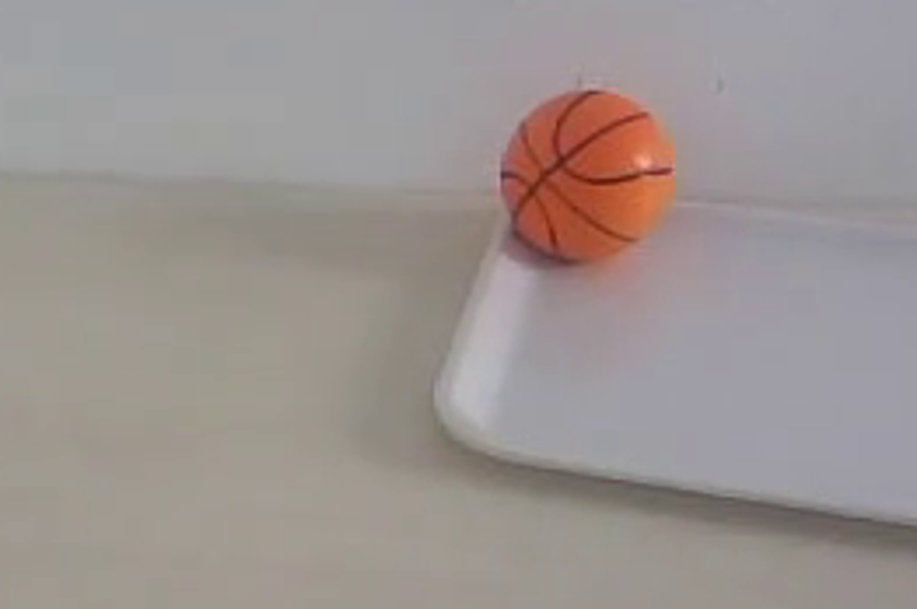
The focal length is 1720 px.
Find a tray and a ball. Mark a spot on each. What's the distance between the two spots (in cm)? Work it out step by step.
Tray: pixel (911, 386), depth ≈ 55.2 cm
Ball: pixel (589, 176), depth ≈ 59.6 cm
Offset in the image plane ≈ 12.0 cm
Depth offset = 59.6 − 55.2 = 4.4 cm
Distance = √(offset in the image plane² + depth offset²) = √(12.0² + 4.4²) = 12.8 cm
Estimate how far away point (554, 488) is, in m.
0.51
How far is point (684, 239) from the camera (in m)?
0.64
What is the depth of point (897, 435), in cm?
52.7
